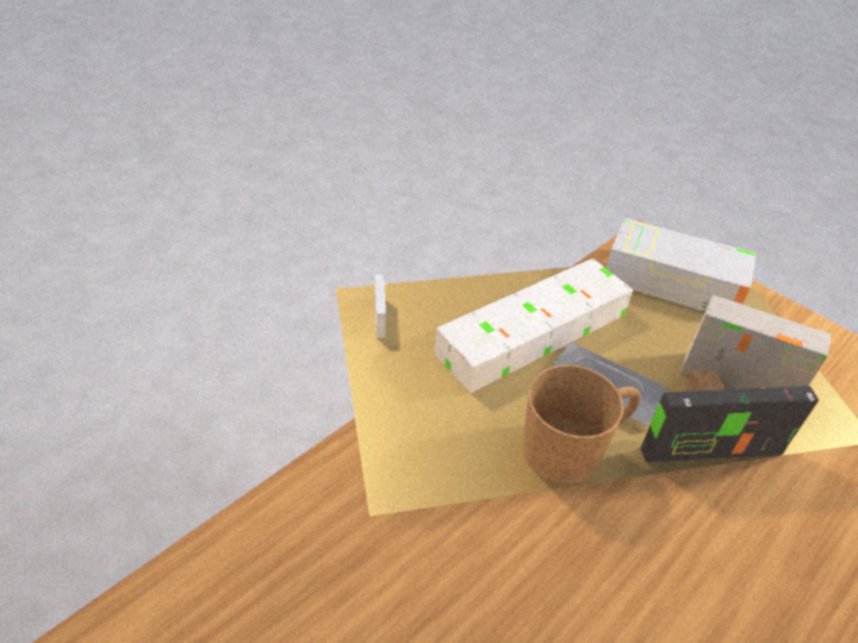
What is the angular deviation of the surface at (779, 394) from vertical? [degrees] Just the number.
89
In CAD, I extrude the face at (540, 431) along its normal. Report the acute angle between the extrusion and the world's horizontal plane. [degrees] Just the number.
3
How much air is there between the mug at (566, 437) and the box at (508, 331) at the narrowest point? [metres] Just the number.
0.066
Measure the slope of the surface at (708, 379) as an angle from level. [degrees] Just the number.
0
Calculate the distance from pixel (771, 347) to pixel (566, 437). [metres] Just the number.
0.252
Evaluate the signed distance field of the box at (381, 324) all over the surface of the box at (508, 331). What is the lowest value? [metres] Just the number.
0.060
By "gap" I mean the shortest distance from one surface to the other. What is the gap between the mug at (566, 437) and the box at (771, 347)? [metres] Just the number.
0.108
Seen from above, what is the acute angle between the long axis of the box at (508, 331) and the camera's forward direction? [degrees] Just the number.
54
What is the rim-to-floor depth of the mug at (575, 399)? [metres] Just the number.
0.073
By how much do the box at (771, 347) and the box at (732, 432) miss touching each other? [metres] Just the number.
0.046
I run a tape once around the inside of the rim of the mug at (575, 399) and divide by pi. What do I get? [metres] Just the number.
0.082
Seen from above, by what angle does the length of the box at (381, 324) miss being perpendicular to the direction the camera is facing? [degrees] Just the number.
86
